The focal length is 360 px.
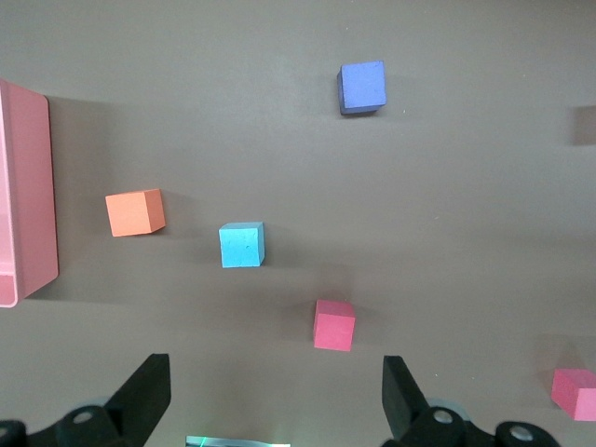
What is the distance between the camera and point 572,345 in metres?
0.64

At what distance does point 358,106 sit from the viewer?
0.51 meters

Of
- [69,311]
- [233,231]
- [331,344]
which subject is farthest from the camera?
[69,311]

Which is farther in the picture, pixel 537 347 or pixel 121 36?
pixel 537 347

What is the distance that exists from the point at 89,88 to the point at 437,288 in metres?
0.65

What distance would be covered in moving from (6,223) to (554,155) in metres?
0.91

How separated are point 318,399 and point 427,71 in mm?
587

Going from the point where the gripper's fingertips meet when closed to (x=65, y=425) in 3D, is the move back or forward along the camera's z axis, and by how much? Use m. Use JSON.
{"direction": "back", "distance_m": 0.063}

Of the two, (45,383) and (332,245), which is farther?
(45,383)

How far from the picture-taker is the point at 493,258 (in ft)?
1.99

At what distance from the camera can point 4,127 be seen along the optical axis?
474mm

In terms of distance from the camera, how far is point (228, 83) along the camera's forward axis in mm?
558

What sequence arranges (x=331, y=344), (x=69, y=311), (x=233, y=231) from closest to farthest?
(x=233, y=231) < (x=331, y=344) < (x=69, y=311)

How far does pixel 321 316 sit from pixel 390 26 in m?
0.46

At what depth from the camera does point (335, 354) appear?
0.64 metres

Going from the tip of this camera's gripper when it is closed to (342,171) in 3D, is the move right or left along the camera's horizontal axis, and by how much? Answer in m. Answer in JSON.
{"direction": "right", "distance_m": 0.077}

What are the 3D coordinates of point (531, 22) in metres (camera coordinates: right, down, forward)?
(0.347, -0.308, 0.539)

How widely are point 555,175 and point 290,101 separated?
1.459 feet

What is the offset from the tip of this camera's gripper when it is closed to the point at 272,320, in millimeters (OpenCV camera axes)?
(-39, 100, 465)

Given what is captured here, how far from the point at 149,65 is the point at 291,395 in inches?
23.85

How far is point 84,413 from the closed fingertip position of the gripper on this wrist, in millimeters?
80

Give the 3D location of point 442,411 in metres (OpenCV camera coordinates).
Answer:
(0.042, 0.054, 0.106)

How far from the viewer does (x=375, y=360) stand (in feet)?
2.11

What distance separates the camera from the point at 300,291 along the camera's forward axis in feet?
2.03

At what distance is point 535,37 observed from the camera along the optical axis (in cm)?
54.2

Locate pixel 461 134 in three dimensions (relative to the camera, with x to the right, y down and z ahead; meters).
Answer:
(0.255, -0.148, 0.569)

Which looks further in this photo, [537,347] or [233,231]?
[537,347]
